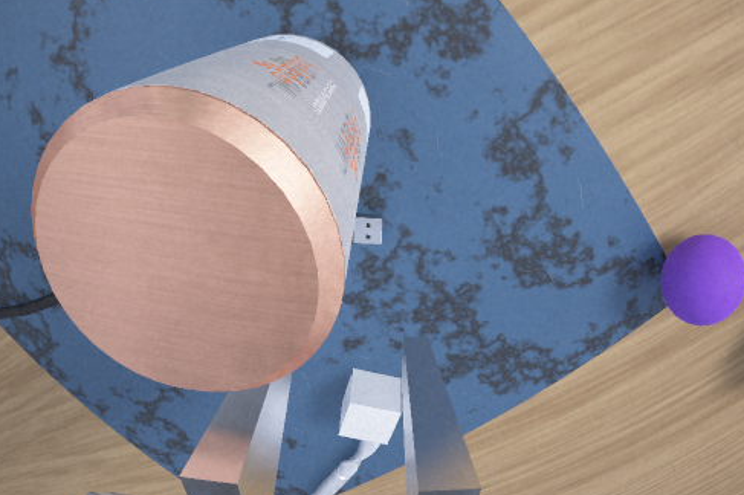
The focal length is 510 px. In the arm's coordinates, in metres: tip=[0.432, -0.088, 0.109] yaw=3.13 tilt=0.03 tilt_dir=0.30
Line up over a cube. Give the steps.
Cube: pixel (370, 407)
Where the gripper would land: (360, 237)
Offset right in the picture ≈ 0.005 m
Offset up in the picture ≈ -0.078 m
Picture right, in the arm's axes = (cos(yaw), sin(yaw)) = (cos(3.13), sin(3.13)) = (-1.000, 0.012)
Picture up, in the arm's axes = (-sin(yaw), cos(yaw)) = (-0.012, -1.000)
Move = offset right * picture right + offset up * picture up = 0.005 * (-1.000, 0.012) + (-0.078) * (-0.012, -1.000) = (-0.004, 0.078) m
New position = tip + move = (0.432, -0.088) + (-0.004, 0.078) = (0.428, -0.010) m
Distance to move = sqrt((-0.004)^2 + 0.078^2) = 0.078 m
Lined up before the move (within 0.02 m)? 0.078 >= 0.02, so no
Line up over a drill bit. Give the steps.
Drill bit: pixel (341, 475)
Where the gripper would land: (360, 237)
Offset right in the picture ≈ -0.013 m
Offset up in the picture ≈ -0.157 m
Picture right, in the arm's axes = (cos(yaw), sin(yaw)) = (cos(3.13), sin(3.13)) = (-1.000, 0.012)
Picture up, in the arm's axes = (-sin(yaw), cos(yaw)) = (-0.012, -1.000)
Move = offset right * picture right + offset up * picture up = -0.013 * (-1.000, 0.012) + (-0.157) * (-0.012, -1.000) = (0.015, 0.157) m
New position = tip + move = (0.432, -0.088) + (0.015, 0.157) = (0.447, 0.069) m
Distance to move = sqrt(0.015^2 + 0.157^2) = 0.158 m
Lined up before the move (within 0.02 m)? 0.158 >= 0.02, so no
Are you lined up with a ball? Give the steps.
Ball: pixel (703, 280)
Where the gripper would land: (360, 237)
Offset right in the picture ≈ 0.147 m
Offset up in the picture ≈ -0.003 m
Picture right, in the arm's axes = (cos(yaw), sin(yaw)) = (cos(3.13), sin(3.13)) = (-1.000, 0.012)
Picture up, in the arm's axes = (-sin(yaw), cos(yaw)) = (-0.012, -1.000)
Move = offset right * picture right + offset up * picture up = 0.147 * (-1.000, 0.012) + (-0.003) * (-0.012, -1.000) = (-0.147, 0.005) m
New position = tip + move = (0.432, -0.088) + (-0.147, 0.005) = (0.285, -0.083) m
Distance to move = sqrt((-0.147)^2 + 0.005^2) = 0.147 m
Lined up (within 0.02 m)? 0.147 >= 0.02, so no
